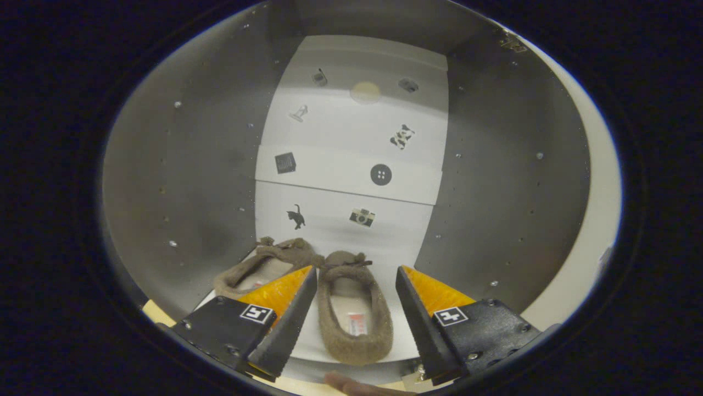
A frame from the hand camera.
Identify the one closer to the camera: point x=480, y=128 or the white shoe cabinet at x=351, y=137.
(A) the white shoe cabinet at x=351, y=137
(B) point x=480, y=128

(B) point x=480, y=128

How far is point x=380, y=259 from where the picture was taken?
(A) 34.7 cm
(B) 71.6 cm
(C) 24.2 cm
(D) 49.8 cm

(A) 34.7 cm

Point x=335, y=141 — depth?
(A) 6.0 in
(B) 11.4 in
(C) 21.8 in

(B) 11.4 in

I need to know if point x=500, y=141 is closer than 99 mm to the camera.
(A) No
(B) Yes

(A) No

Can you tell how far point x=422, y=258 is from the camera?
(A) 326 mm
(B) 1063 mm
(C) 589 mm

(A) 326 mm

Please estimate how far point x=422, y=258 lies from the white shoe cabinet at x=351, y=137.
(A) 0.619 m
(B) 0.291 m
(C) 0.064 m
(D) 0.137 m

(B) 0.291 m

